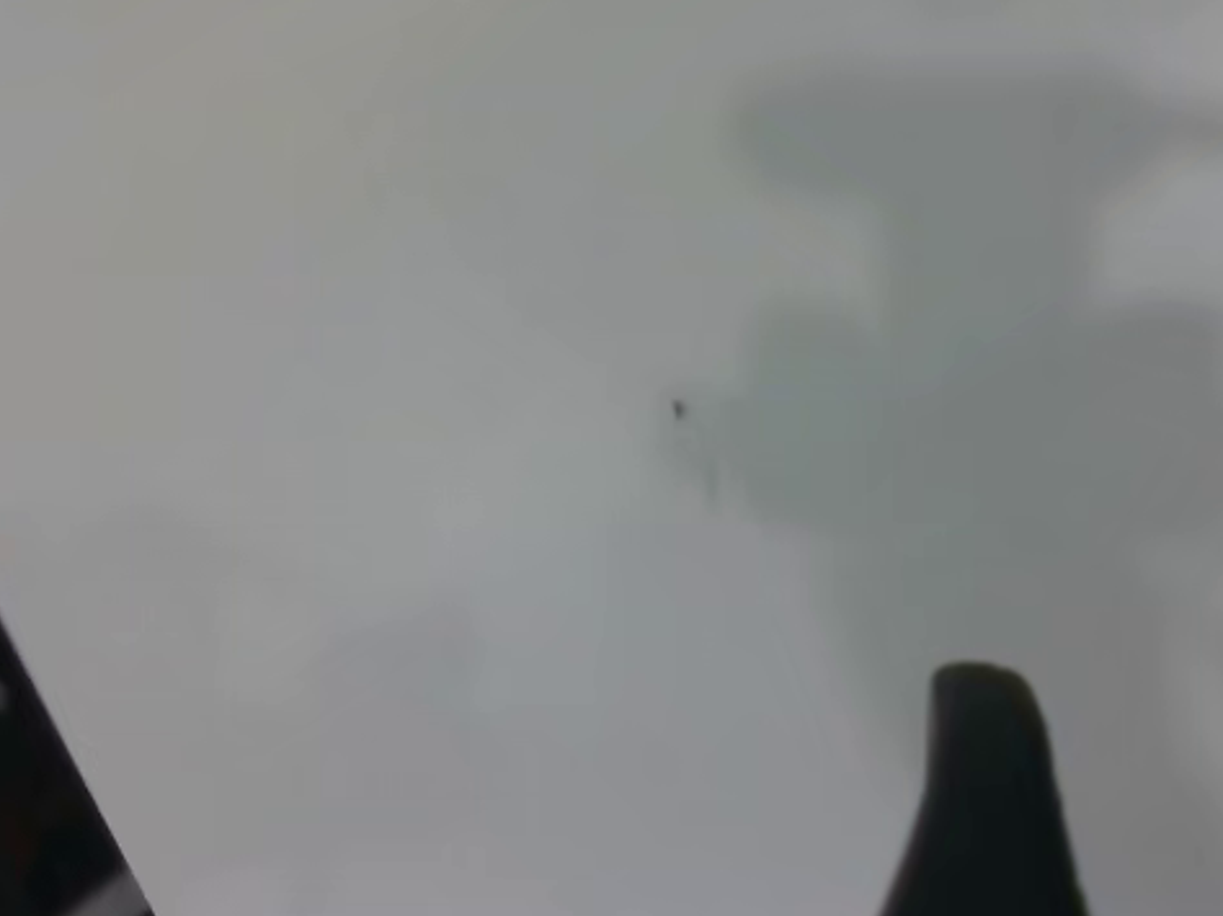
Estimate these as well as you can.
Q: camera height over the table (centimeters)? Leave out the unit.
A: 40.6
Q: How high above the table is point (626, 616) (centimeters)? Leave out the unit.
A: 0.0
